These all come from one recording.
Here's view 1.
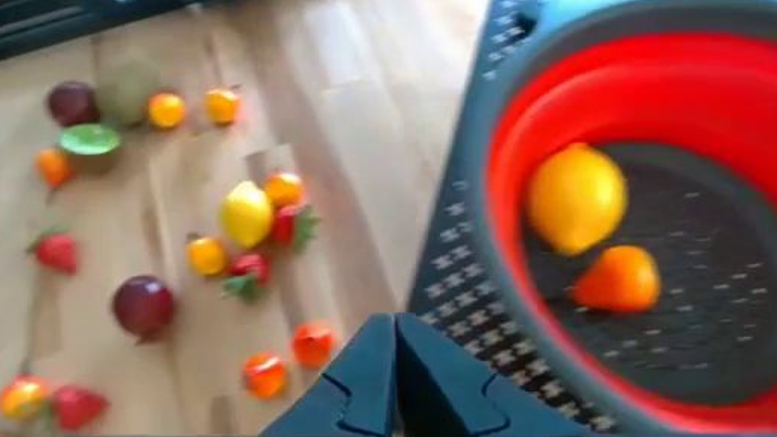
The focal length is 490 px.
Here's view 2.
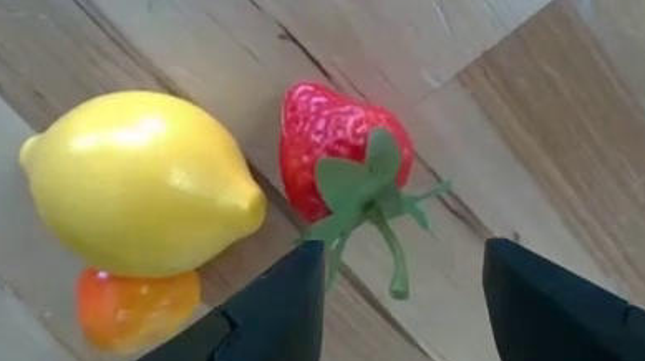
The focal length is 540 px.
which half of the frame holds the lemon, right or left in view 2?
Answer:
left
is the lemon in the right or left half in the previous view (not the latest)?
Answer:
right
